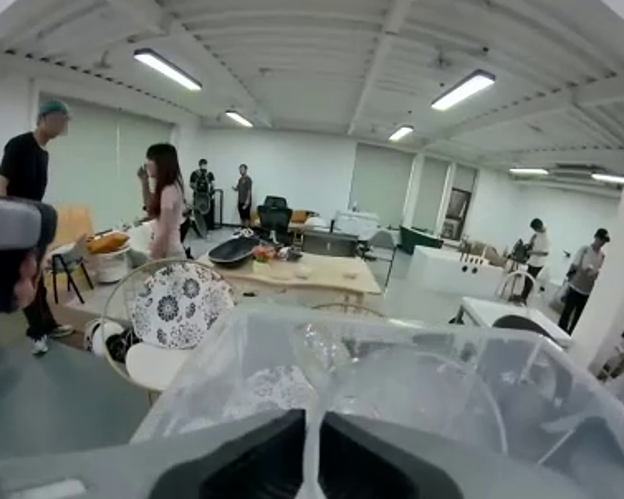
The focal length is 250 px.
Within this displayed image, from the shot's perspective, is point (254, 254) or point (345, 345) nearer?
point (345, 345)

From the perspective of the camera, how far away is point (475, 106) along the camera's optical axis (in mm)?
3029

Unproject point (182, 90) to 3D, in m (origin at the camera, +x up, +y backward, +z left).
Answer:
(2.786, -3.760, 2.168)

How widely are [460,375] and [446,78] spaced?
11.223 ft

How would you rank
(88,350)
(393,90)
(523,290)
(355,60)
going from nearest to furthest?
1. (88,350)
2. (355,60)
3. (393,90)
4. (523,290)

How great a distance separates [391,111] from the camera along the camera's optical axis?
4.142 m

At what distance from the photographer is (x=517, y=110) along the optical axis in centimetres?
249.6

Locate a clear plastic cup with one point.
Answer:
[394,380]

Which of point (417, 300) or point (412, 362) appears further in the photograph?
point (417, 300)

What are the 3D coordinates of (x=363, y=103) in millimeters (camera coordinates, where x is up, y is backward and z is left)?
(2176, -3509, -747)

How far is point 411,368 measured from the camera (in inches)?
10.07

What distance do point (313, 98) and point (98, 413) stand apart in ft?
15.542

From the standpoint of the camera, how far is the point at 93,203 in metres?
3.435

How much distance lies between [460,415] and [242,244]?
73.39 inches

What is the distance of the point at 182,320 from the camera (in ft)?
2.931

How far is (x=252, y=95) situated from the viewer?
13.455 ft

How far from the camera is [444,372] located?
0.839ft

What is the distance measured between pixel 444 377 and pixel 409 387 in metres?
0.046
